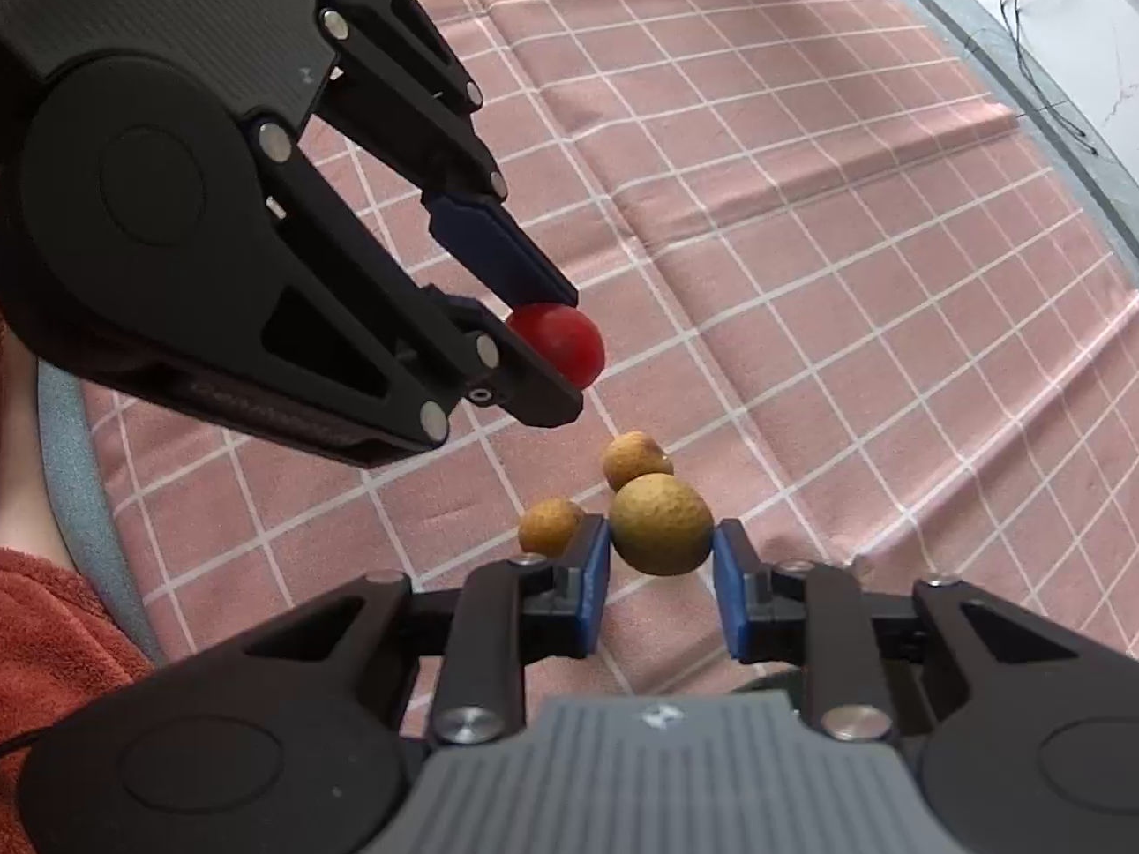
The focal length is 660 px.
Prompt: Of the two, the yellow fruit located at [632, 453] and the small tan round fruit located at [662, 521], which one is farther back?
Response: The yellow fruit

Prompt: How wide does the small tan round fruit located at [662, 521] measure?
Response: 2.2 centimetres

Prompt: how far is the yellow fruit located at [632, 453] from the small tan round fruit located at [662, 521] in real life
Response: 9.2 centimetres

